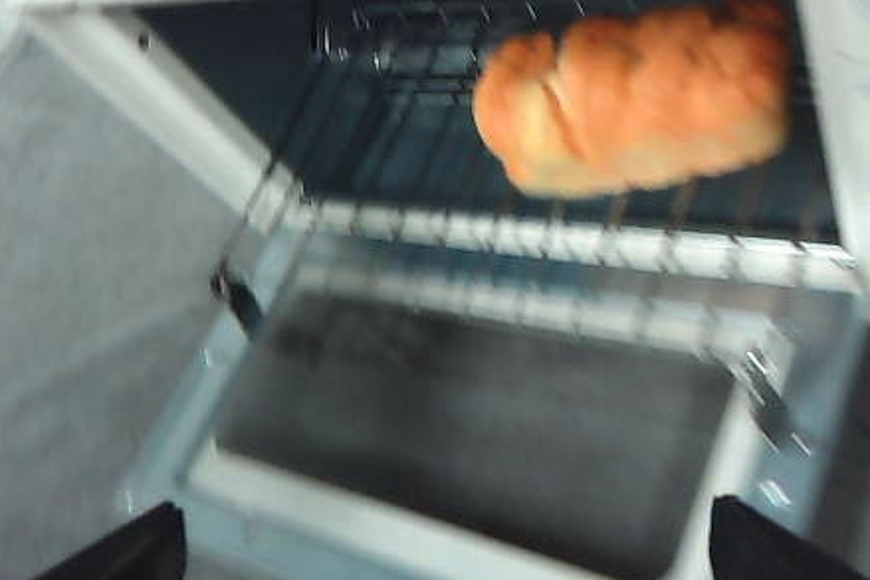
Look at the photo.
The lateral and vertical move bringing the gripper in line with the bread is 0.067 meters to the right and 0.034 meters up.
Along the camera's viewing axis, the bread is 0.281 meters out.
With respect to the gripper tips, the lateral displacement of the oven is 0.007 meters to the right.
